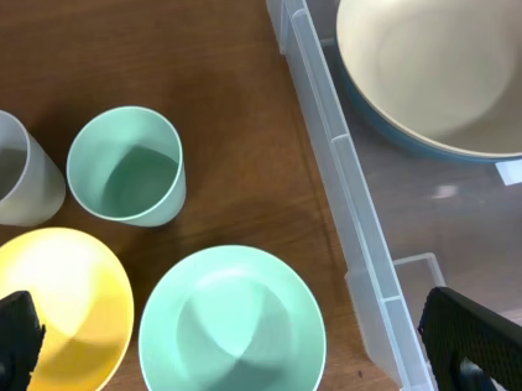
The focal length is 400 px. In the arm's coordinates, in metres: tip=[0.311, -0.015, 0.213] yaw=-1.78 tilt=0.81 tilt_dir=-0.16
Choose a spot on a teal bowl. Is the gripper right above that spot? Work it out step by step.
Teal bowl: at (231, 324)
Going straight down, the gripper lands at: (247, 315)
Gap right in the picture ~ -0.012 m
Gap up in the picture ~ -0.007 m
Picture right, in the arm's axes = (cos(yaw), sin(yaw)) = (cos(-1.78), sin(-1.78)) = (-0.208, -0.978)
Picture up, in the arm's axes = (-sin(yaw), cos(yaw)) = (0.978, -0.208)
Move = gap right * picture right + gap up * picture up = -0.012 * (-0.208, -0.978) + (-0.007) * (0.978, -0.208) = (-0.004, 0.013) m
Goal = tip + move = (0.311, -0.015) + (-0.004, 0.013) = (0.307, -0.002) m
Length of the move = sqrt((-0.004)**2 + 0.013**2) = 0.014 m
Lined up (within 0.02 m)? 0.014 < 0.02, so yes
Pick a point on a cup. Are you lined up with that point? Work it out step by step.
Cup: at (125, 166)
Going straight down, the gripper lands at: (247, 315)
Gap right in the picture ~ -0.099 m
Gap up in the picture ~ 0.115 m
Picture right, in the arm's axes = (cos(yaw), sin(yaw)) = (cos(-1.78), sin(-1.78)) = (-0.208, -0.978)
Picture up, in the arm's axes = (-sin(yaw), cos(yaw)) = (0.978, -0.208)
Move = gap right * picture right + gap up * picture up = -0.099 * (-0.208, -0.978) + 0.115 * (0.978, -0.208) = (0.133, 0.073) m
Goal = tip + move = (0.311, -0.015) + (0.133, 0.073) = (0.444, 0.058) m
Length of the move = sqrt(0.133**2 + 0.073**2) = 0.152 m
Lined up (within 0.02 m)? 0.152 >= 0.02, so no
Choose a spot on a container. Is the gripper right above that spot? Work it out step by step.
Container: at (485, 222)
Going straight down, the gripper lands at: (247, 315)
Gap right in the picture ~ 0.191 m
Gap up in the picture ~ 0.072 m
Picture right, in the arm's axes = (cos(yaw), sin(yaw)) = (cos(-1.78), sin(-1.78)) = (-0.208, -0.978)
Picture up, in the arm's axes = (-sin(yaw), cos(yaw)) = (0.978, -0.208)
Move = gap right * picture right + gap up * picture up = 0.191 * (-0.208, -0.978) + 0.072 * (0.978, -0.208) = (0.031, -0.202) m
Goal = tip + move = (0.311, -0.015) + (0.031, -0.202) = (0.342, -0.217) m
Length of the move = sqrt(0.031**2 + (-0.202)**2) = 0.204 m
Lined up (within 0.02 m)? 0.204 >= 0.02, so no
